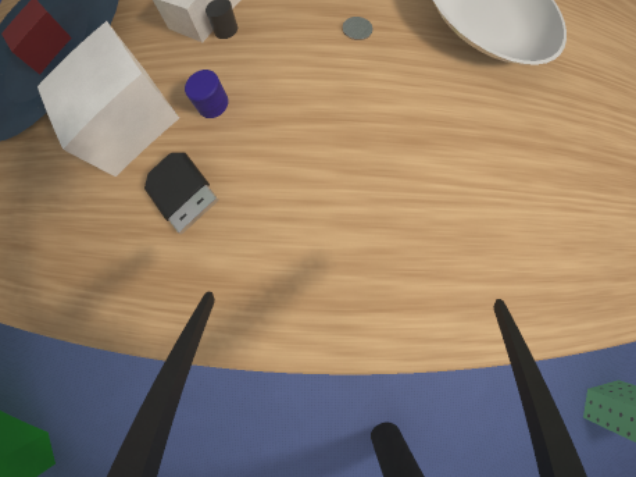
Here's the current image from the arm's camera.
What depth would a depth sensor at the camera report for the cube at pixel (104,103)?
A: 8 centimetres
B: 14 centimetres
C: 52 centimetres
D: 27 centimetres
B
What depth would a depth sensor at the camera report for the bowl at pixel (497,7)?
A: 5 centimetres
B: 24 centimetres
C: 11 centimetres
B
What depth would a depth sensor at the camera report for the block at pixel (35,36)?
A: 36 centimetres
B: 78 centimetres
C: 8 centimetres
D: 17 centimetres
D
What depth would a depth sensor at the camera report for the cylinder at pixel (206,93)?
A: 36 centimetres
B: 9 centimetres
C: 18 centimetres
C
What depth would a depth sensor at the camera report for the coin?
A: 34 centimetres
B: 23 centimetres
B
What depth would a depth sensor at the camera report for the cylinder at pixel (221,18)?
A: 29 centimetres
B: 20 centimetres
B
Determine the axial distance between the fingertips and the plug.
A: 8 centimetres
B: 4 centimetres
A
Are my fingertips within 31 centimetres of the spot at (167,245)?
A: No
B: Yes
B
